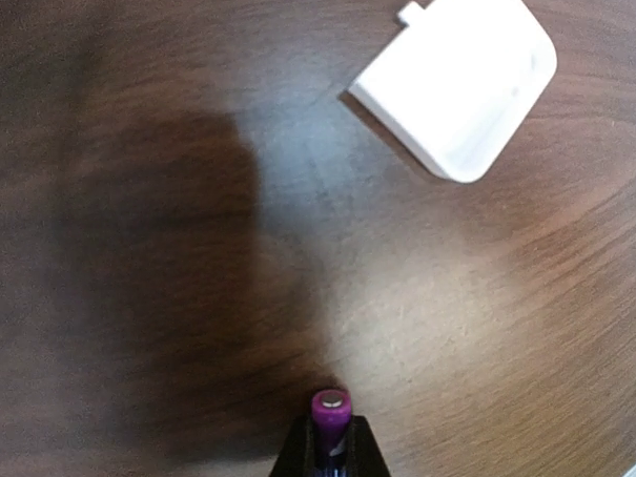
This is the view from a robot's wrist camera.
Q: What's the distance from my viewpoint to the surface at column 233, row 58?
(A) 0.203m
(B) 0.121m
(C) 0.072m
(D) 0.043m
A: C
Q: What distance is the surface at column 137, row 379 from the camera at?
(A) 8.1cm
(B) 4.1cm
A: A
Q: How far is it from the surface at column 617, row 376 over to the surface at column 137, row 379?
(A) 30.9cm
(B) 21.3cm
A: B
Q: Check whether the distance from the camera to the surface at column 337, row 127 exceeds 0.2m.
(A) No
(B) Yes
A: A
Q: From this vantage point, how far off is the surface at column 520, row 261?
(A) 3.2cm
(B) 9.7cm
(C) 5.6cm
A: B
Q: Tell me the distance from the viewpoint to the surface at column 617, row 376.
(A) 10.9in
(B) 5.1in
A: B
